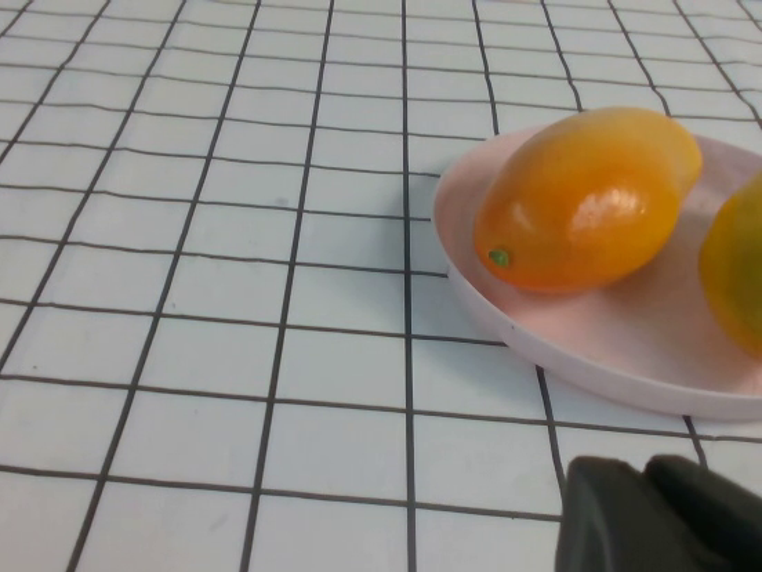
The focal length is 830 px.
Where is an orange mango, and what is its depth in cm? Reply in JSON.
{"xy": [591, 202], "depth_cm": 29.4}
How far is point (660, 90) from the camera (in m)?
0.471
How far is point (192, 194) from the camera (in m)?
0.386
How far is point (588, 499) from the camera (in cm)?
9.8
